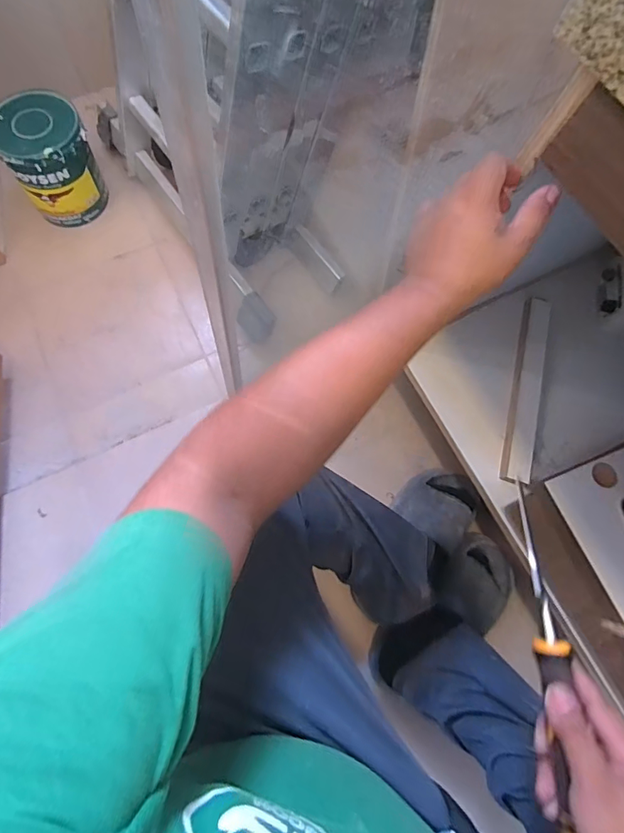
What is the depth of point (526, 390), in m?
0.70
